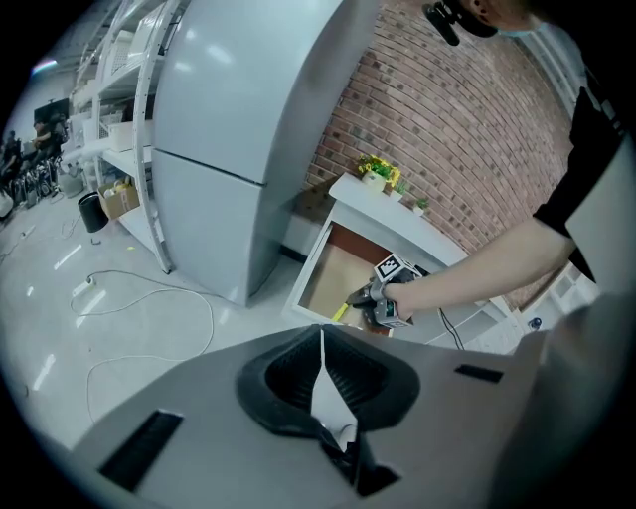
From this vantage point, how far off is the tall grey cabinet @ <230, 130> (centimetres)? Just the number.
25.9
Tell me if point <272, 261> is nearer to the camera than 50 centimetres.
no
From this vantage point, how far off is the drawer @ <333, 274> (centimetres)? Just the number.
51.6
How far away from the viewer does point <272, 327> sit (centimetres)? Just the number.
77.9
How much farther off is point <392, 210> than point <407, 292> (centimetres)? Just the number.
22.1
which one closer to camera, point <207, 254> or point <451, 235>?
point <207, 254>
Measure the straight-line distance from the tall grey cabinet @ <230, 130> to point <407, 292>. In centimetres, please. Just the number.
54.4
